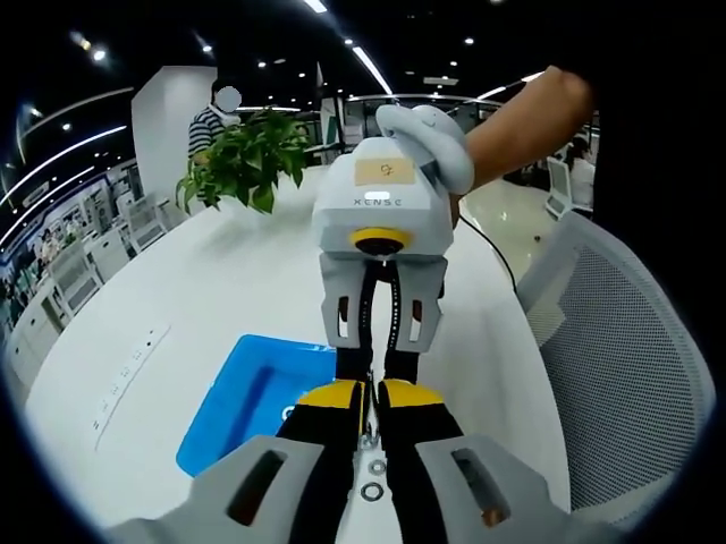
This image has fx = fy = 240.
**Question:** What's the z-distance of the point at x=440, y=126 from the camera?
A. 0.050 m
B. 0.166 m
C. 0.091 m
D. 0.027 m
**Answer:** C. 0.091 m

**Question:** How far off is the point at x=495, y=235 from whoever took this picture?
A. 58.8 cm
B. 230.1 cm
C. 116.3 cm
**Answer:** B. 230.1 cm

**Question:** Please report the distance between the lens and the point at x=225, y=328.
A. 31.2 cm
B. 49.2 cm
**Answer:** A. 31.2 cm

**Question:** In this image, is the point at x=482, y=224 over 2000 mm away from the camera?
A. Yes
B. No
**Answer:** A. Yes

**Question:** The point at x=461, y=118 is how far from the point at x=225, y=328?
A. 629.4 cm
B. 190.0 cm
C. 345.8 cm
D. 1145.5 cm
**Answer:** A. 629.4 cm

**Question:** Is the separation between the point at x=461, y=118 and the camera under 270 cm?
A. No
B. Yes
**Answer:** A. No

